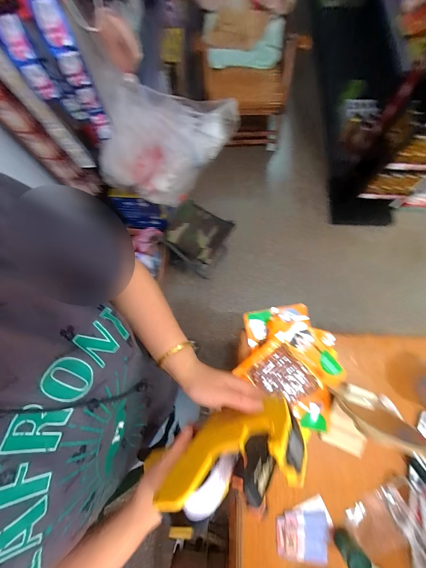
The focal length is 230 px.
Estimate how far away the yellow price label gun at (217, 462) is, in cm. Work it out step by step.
Opposite edges: (154, 498), (306, 453)
Physical span: about 18.0 cm
Span in pixels = sqrt((306 - 154)^2 + (498 - 453)^2) = 159 px
Distance from the camera = focal length * physical span / span in pixels = 230 * 18.0 / 159 = 26.0 cm
